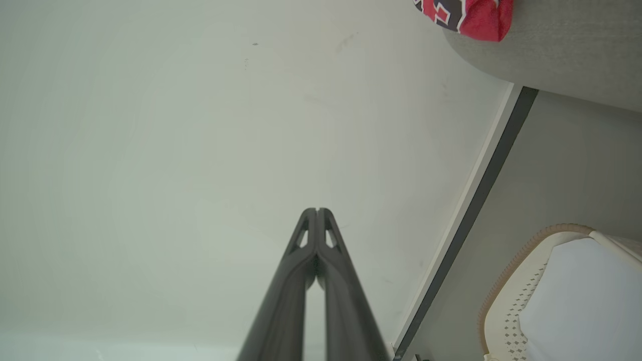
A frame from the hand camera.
Distance (the surface at (77,271), the surface at (121,91)): 59.5 centimeters
the surface at (148,335) range from camera: 87.0 centimeters
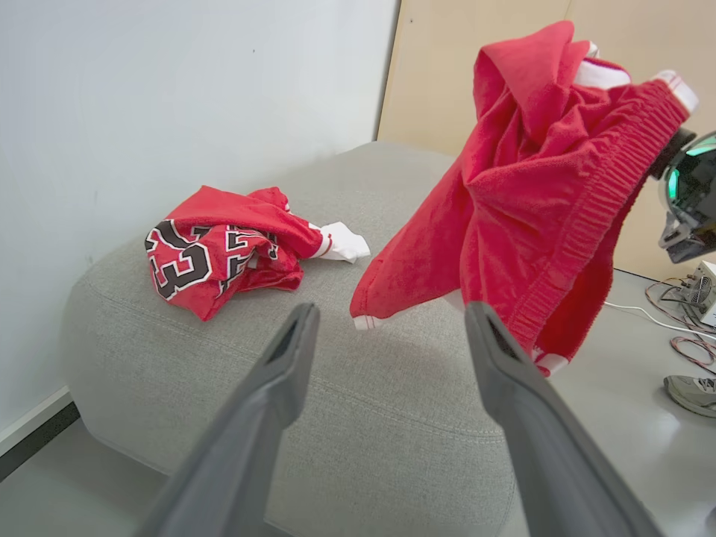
Distance (the surface at (42,273), the surface at (517,183)): 59.4 centimeters
the surface at (706,459) range from camera: 68.1 centimeters
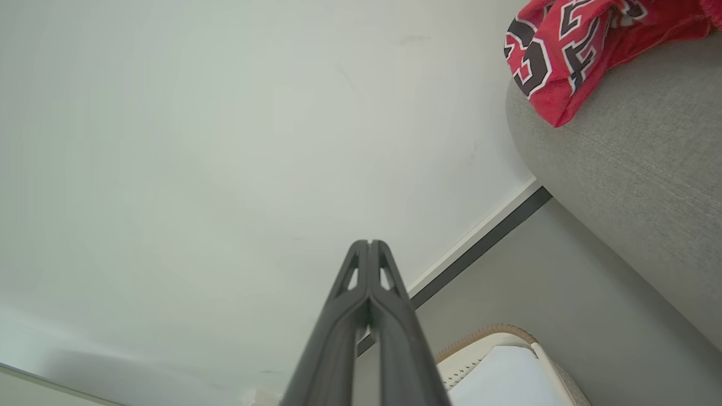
Distance (the surface at (302,277), the surface at (399,89)): 45.5 centimeters
the surface at (302,277) range from camera: 71.2 centimeters
